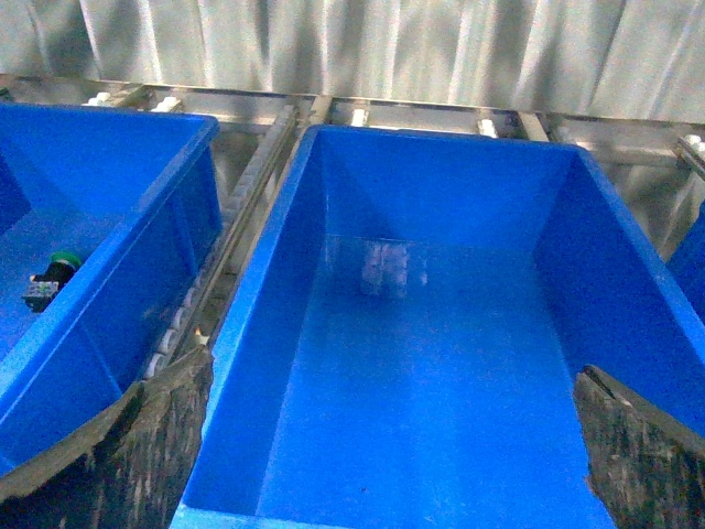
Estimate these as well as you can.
Check which of the spot at pixel (410,262) and the empty box at (264,276) is farther from the camera.
The spot at pixel (410,262)

The spot at pixel (351,196) or the spot at pixel (261,486), which one's closer?
The spot at pixel (261,486)

Please tell me the depth of the spot at pixel (63,216) as seen from the camera. (Unit: cm)
68.8 cm

